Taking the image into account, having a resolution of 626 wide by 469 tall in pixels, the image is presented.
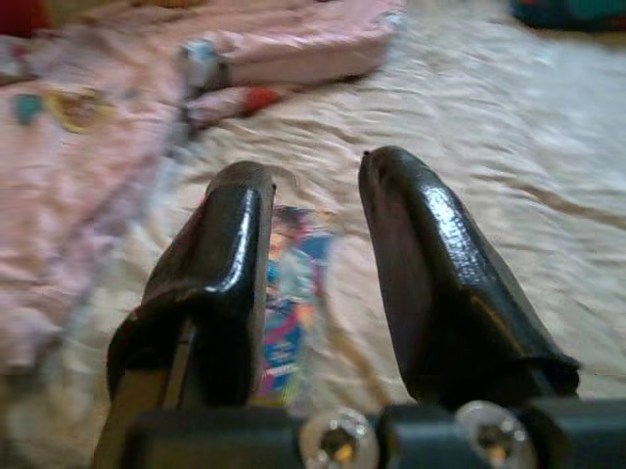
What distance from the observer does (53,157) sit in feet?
1.355

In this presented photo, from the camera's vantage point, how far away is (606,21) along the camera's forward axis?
91.6 cm

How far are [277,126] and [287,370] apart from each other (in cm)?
37.1

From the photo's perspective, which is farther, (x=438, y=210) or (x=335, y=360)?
(x=335, y=360)

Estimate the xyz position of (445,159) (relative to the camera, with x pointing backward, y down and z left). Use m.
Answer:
(-0.540, -0.096, -0.187)

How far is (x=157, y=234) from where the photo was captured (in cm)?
39.9

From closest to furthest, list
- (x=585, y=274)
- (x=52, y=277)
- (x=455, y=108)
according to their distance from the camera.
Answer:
(x=52, y=277) → (x=585, y=274) → (x=455, y=108)

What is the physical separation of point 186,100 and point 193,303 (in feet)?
1.621

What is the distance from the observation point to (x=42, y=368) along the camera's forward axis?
306mm

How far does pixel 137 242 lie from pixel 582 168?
58.8 centimetres

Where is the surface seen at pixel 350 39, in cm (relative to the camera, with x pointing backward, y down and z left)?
(-64.9, -31.6, -6.7)

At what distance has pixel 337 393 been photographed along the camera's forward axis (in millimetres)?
306

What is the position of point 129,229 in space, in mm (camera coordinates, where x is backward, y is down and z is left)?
(-394, 0, 181)

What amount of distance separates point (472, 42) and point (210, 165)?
2.249ft

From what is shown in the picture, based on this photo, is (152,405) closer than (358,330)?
Yes

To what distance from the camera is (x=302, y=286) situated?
1.172 ft

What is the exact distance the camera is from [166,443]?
0.049 meters

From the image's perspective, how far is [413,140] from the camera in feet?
1.867

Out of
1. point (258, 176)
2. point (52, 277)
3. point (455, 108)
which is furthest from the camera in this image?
point (455, 108)

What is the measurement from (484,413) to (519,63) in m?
0.916

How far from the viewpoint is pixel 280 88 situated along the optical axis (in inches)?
23.94

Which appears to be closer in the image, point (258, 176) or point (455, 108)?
point (258, 176)

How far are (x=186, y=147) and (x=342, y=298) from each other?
0.296 metres
